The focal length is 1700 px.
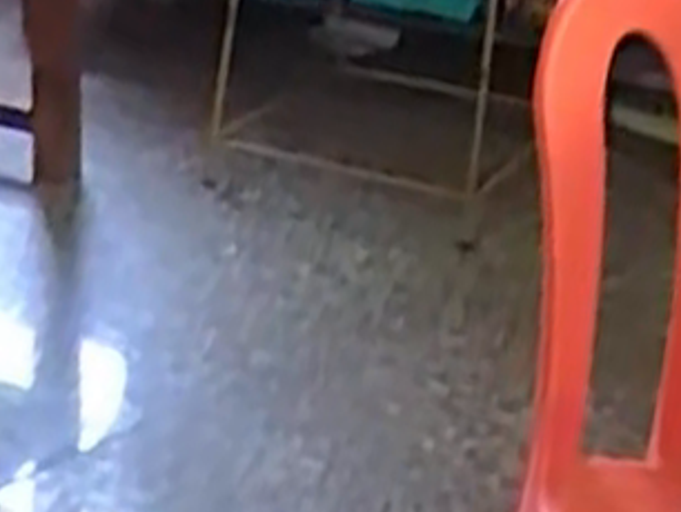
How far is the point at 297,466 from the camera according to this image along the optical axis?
1.617m

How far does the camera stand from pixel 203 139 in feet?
7.358

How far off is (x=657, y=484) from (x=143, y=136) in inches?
51.14

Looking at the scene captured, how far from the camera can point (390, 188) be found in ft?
6.741

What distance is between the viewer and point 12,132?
7.005 ft

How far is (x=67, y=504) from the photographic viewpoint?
1538 mm

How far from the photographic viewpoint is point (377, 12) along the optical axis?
241.5 cm

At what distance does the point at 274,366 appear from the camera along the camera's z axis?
1740 millimetres

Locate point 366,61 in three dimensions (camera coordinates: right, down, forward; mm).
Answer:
(39, -295, 2561)

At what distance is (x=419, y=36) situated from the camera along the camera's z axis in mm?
2462

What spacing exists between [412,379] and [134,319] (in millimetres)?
353

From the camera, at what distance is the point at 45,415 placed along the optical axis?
1.719 metres

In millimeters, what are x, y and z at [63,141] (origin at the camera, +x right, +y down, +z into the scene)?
(-363, -151, 2232)

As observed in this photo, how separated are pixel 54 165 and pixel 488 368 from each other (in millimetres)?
701

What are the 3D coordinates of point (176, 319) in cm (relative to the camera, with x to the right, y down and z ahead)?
(-18.0, 6.9, 188.4)
